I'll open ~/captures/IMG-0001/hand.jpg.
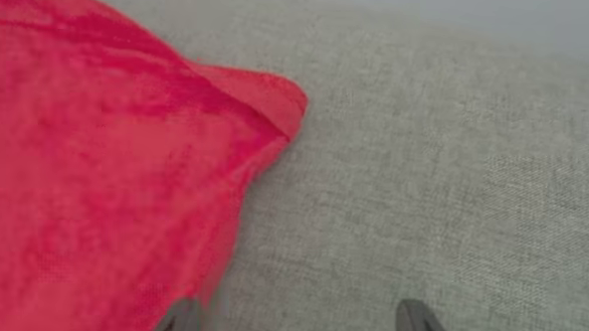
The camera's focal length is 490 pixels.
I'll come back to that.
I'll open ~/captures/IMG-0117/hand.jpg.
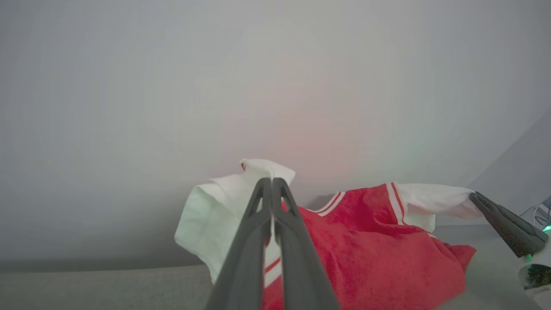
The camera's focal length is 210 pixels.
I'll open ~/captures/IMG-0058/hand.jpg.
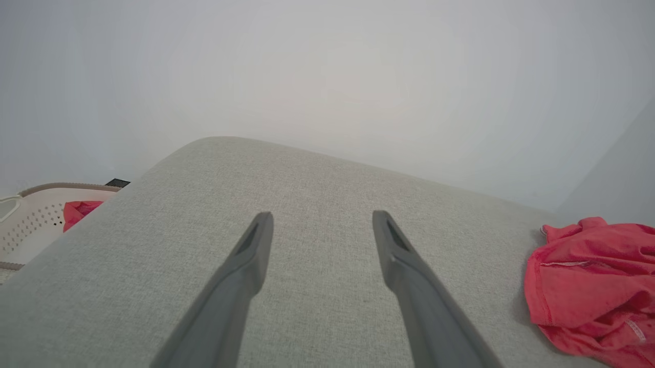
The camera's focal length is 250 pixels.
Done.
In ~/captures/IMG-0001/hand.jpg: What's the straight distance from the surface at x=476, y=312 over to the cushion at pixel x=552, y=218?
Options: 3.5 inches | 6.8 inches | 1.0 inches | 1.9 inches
1.9 inches

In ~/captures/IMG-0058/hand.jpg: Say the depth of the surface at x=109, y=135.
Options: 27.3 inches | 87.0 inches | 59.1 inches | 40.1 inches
27.3 inches

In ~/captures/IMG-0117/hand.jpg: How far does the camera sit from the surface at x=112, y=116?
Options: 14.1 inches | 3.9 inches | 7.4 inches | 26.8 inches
7.4 inches

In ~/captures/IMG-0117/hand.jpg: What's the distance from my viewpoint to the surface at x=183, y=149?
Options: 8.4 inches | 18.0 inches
8.4 inches

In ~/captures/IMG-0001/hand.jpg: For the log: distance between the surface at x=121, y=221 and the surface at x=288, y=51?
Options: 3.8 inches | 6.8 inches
3.8 inches

